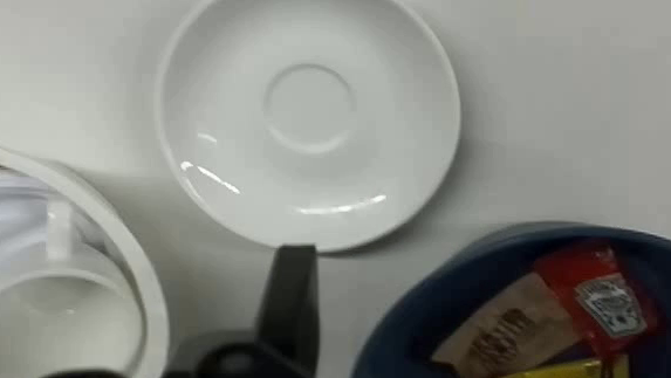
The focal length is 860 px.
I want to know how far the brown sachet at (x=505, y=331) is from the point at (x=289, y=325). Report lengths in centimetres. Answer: 26.1 cm
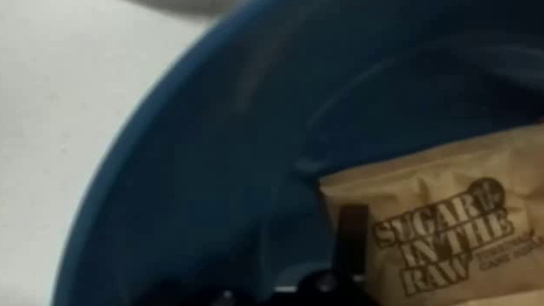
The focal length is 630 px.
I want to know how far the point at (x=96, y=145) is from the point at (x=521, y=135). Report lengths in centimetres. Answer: 10.6 cm
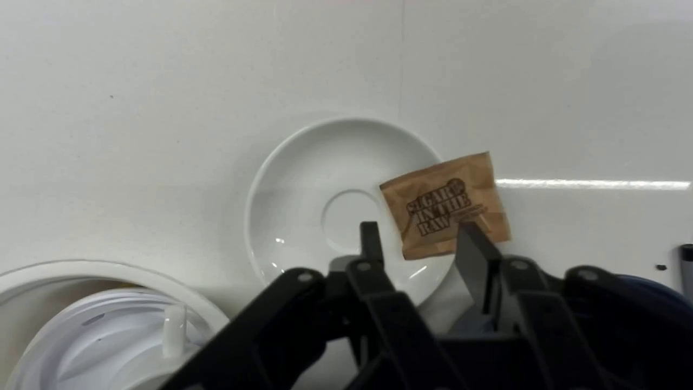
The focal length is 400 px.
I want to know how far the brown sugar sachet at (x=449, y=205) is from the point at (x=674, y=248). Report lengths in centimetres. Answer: 16.3 cm
